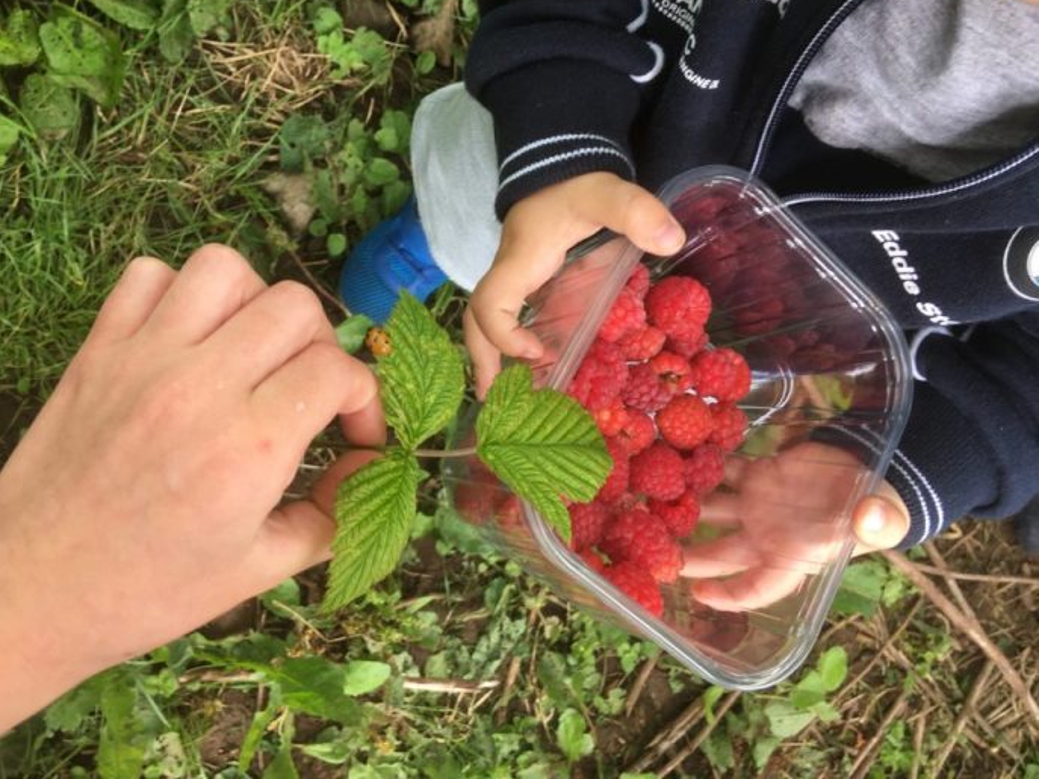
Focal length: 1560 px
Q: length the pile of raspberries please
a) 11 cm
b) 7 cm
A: a)
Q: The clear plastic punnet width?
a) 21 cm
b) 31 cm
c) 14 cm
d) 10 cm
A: c)
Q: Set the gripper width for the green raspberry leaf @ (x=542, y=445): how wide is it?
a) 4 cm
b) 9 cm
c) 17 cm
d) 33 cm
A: a)
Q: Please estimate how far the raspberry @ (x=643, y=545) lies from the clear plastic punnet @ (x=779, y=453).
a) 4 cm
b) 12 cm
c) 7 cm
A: c)
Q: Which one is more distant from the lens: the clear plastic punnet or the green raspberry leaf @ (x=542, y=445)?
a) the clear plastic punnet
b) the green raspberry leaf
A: a)
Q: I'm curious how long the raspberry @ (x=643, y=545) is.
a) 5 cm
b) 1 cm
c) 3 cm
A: c)
